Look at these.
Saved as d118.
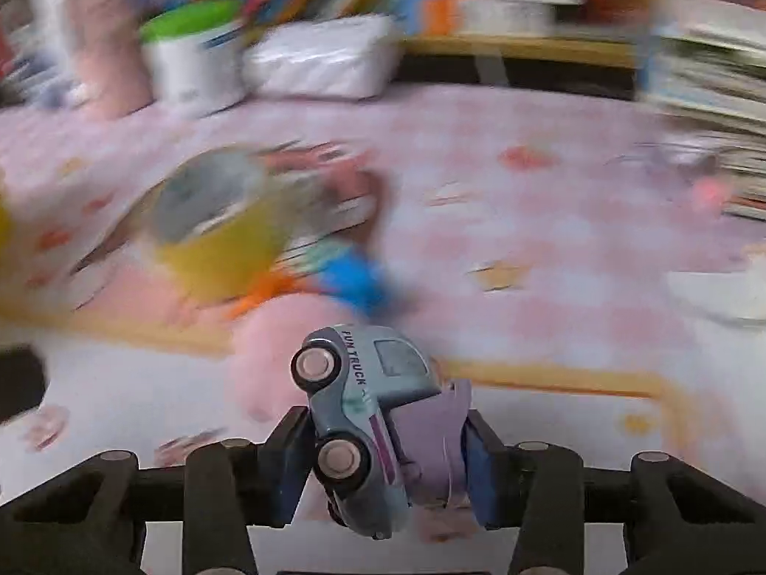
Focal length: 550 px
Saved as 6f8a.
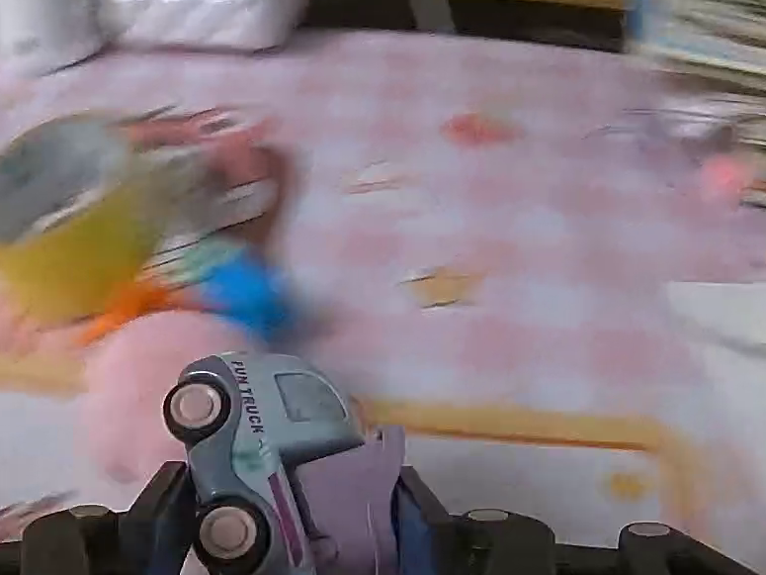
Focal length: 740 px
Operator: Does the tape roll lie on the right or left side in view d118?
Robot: left
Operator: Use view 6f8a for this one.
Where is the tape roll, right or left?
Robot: left
